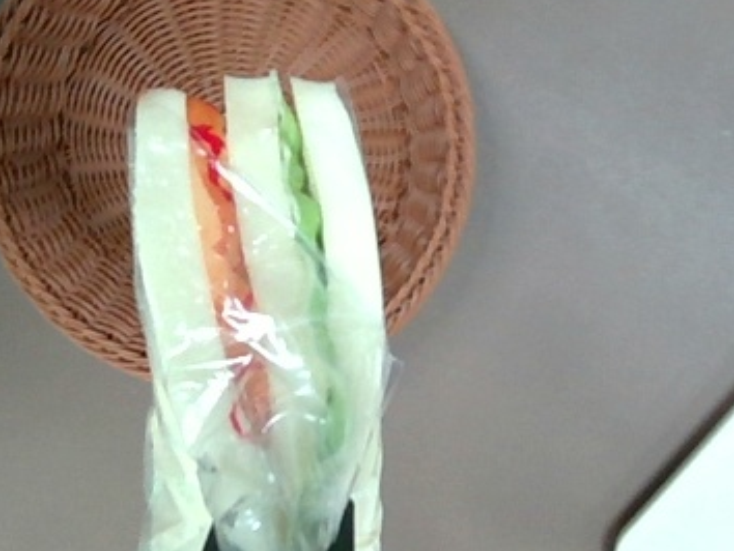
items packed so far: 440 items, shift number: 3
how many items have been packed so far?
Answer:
440 items
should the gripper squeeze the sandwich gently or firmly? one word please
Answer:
gently
Which one is closer to the lens, the sandwich located at (258, 326) or the empty basket located at (65, 100), in this image?
Answer:
I'd say the sandwich.
300 millimeters — is the spot at (13, 34) closer than that to the camera?
Answer:
no
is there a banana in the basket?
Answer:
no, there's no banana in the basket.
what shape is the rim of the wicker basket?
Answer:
round, like a circle
